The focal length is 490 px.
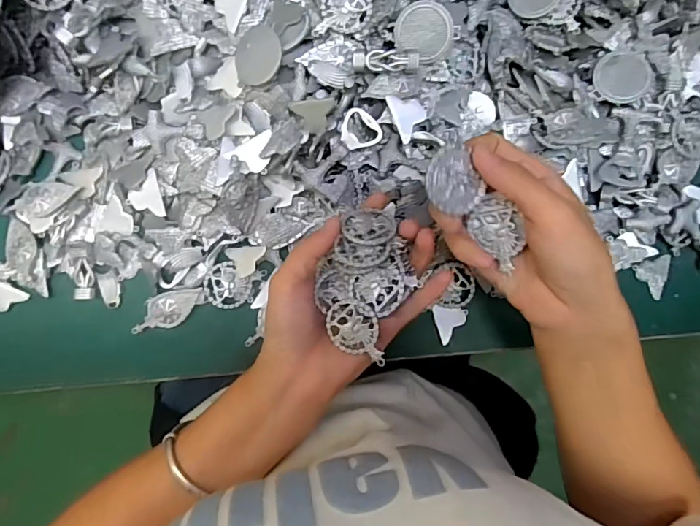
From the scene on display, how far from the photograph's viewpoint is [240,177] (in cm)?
34.4

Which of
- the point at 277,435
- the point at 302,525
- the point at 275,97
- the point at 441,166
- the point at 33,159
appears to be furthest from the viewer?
the point at 33,159

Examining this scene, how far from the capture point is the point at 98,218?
1.225 ft

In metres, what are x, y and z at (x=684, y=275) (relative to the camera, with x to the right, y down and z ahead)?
(0.264, 0.008, 0.391)

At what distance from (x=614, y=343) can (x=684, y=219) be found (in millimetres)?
162

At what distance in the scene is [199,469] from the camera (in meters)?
0.301

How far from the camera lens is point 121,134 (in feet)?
1.181

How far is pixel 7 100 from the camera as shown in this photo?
363 millimetres

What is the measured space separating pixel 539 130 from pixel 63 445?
126.6cm

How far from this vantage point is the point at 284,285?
0.309 meters

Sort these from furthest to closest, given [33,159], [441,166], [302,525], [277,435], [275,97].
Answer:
[33,159] > [275,97] > [277,435] > [441,166] > [302,525]

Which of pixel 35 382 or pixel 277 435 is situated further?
pixel 35 382

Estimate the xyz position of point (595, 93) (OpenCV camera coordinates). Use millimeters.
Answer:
(187, -129, 366)

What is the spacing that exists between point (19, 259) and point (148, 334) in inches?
4.39

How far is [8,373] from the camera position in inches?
15.00

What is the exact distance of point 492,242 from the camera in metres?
0.286

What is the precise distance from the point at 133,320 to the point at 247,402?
13.4 cm

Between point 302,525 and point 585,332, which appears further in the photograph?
point 585,332

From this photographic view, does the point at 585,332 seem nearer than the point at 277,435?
Yes

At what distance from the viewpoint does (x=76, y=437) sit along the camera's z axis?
1.203 m

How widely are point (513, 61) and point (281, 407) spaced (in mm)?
296

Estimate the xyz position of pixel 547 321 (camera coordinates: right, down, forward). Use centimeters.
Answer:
(11.1, 3.2, 28.0)

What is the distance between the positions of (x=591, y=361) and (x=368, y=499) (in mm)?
152
